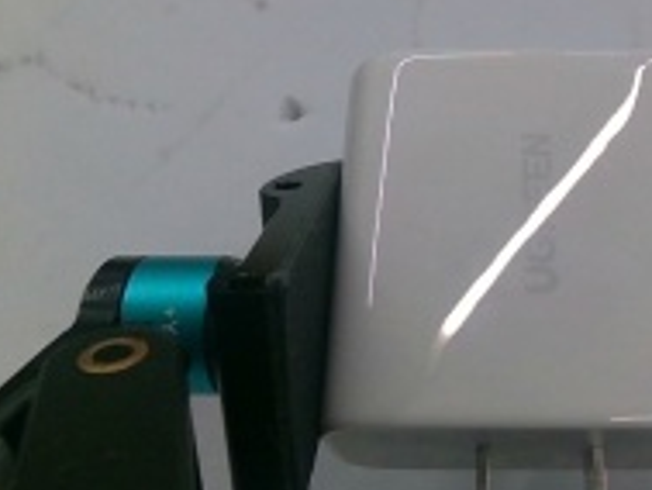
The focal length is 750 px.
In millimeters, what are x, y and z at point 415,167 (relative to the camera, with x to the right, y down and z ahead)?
(11, -10, 93)

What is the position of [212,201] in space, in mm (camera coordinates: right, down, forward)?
(-22, -9, 156)

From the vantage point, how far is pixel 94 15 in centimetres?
18.5

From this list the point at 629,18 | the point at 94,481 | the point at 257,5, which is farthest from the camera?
the point at 257,5

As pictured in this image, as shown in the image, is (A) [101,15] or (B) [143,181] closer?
(B) [143,181]

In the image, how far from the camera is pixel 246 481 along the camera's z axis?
0.080 m

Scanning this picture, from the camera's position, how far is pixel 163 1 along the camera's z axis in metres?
0.183

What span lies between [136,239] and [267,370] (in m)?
0.085

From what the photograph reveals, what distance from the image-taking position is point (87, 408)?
0.066 m

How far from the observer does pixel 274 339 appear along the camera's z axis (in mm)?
76

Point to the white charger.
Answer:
[539,267]

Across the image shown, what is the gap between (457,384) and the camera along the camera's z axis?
0.080 meters

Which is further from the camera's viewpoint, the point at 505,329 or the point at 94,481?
the point at 505,329

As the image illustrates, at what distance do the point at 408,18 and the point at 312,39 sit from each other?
2.2 centimetres

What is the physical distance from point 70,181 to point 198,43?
0.041m

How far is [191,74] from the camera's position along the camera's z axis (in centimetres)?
17.2

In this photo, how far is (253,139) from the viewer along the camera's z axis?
161 mm

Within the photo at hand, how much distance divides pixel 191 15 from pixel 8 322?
0.078 m
